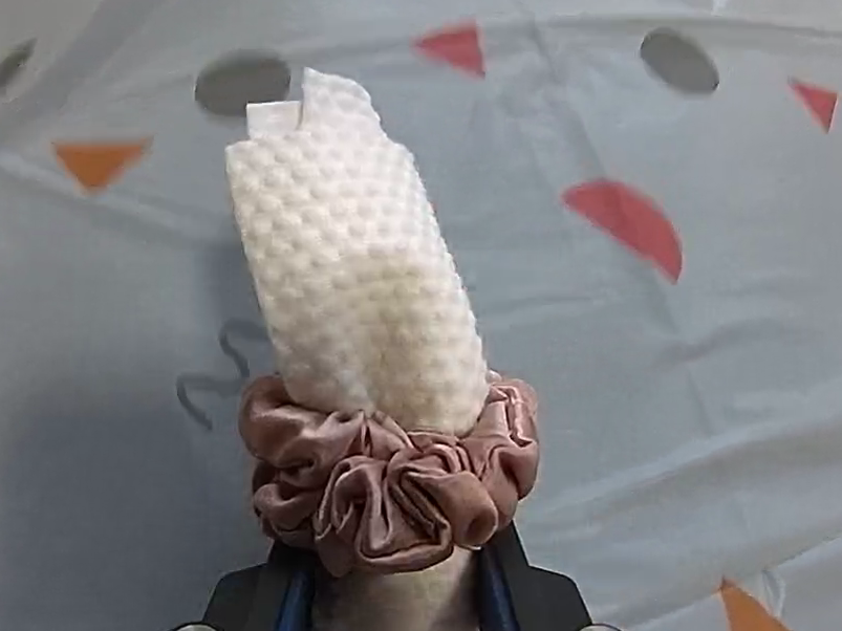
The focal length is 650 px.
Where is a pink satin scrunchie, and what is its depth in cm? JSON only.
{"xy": [365, 492], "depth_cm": 9.5}
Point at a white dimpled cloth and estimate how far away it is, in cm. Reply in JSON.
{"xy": [353, 269], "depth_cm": 10.4}
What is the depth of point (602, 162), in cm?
17.9
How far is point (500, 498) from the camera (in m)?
0.101
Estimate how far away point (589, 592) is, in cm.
13.0
